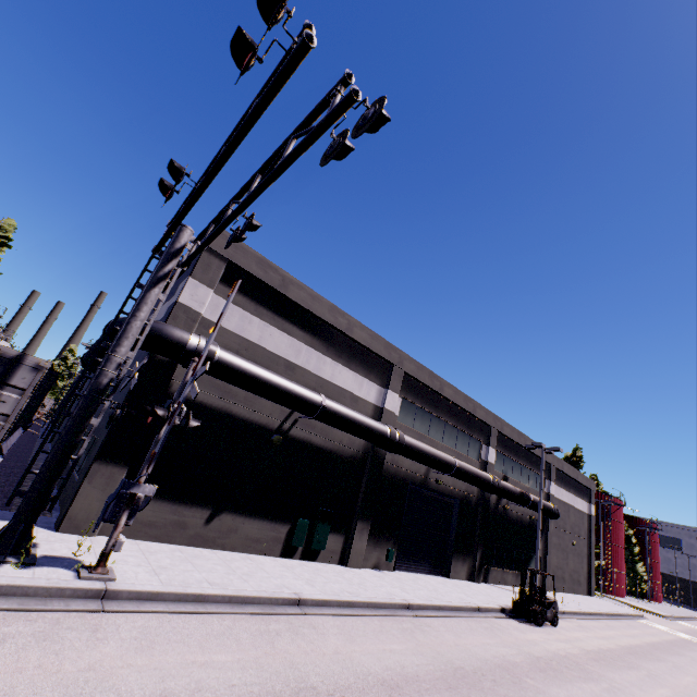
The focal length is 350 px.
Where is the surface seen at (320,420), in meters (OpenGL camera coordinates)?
(-1.16, -3.03, -14.57)

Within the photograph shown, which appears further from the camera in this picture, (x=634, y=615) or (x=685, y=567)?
(x=685, y=567)

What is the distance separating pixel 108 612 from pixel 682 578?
113m

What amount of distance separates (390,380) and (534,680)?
12165mm

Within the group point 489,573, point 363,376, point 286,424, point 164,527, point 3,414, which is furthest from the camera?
point 489,573

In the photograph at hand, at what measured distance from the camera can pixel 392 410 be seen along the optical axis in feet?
61.3

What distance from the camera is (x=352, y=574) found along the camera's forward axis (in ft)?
47.7

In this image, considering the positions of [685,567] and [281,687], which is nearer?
[281,687]

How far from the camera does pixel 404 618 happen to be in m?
11.8

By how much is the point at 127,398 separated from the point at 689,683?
2397 centimetres

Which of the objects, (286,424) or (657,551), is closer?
(286,424)

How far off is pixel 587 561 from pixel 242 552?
125 ft

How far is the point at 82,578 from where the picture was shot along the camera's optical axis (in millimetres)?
7156

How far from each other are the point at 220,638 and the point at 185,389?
5.35 m

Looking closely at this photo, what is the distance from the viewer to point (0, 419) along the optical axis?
29.5 feet

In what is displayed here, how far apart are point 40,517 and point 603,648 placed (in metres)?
22.8

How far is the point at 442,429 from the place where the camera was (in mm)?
21969

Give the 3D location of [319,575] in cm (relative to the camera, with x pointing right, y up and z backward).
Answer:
(-107, -840, -1290)

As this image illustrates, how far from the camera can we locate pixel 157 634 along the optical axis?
655 cm

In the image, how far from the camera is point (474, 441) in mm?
24172

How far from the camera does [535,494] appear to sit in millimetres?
29016

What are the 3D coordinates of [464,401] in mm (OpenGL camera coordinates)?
(7722, -3517, -23203)

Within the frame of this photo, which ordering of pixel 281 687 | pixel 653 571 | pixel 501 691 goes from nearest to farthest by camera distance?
pixel 281 687, pixel 501 691, pixel 653 571
